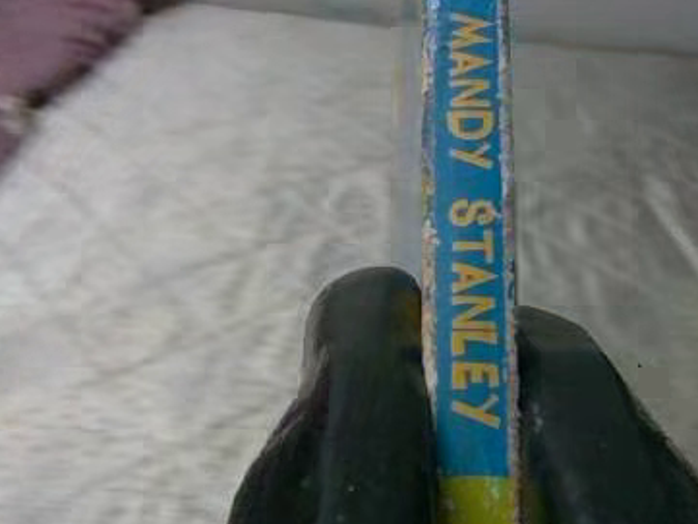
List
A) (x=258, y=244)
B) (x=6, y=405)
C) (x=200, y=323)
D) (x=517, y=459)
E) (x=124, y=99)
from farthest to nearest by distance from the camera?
(x=124, y=99) > (x=258, y=244) > (x=200, y=323) > (x=6, y=405) > (x=517, y=459)

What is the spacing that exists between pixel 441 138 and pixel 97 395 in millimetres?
585

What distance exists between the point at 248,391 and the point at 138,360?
97 mm

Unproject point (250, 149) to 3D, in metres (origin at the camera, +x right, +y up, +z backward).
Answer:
(-0.118, 0.137, -0.975)

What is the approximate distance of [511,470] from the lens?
0.065 metres

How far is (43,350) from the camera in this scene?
0.653 m

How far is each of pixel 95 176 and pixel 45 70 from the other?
0.261m

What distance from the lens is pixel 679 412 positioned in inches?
25.18

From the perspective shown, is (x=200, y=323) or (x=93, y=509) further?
(x=200, y=323)

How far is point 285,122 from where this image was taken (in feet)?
3.436

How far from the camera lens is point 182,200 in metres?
0.868

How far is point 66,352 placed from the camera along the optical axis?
2.140 feet

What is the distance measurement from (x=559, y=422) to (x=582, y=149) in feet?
3.399

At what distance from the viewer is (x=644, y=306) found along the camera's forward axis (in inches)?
29.92

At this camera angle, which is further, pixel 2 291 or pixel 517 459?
pixel 2 291

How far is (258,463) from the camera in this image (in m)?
0.071

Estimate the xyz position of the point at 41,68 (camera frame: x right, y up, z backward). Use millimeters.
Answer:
(-403, 255, -1068)

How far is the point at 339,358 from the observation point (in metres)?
0.076

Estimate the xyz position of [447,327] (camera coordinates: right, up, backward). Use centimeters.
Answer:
(0.9, -0.6, -7.0)

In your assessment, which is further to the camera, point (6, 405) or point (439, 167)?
point (6, 405)

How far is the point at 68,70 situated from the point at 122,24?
0.204 meters

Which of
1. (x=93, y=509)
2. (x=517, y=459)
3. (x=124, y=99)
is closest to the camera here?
(x=517, y=459)
